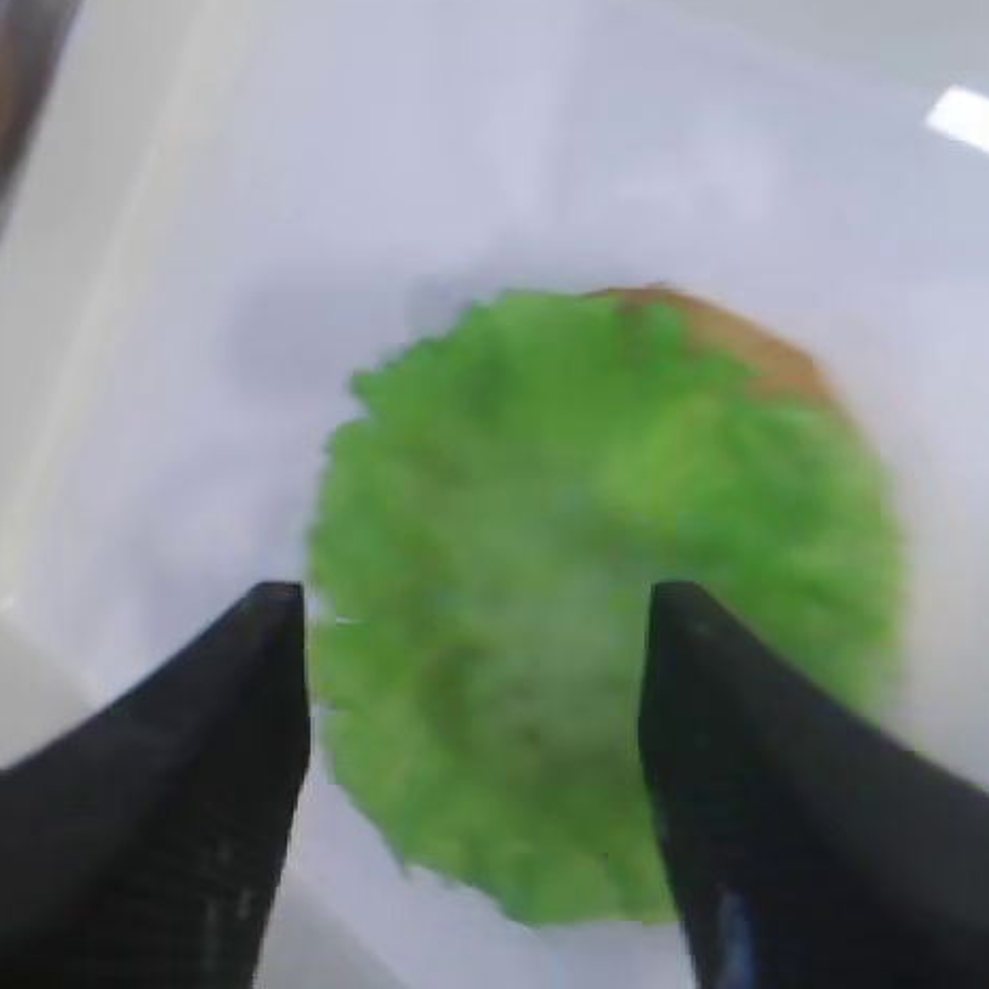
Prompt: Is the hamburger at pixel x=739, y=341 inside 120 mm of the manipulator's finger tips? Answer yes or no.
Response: yes

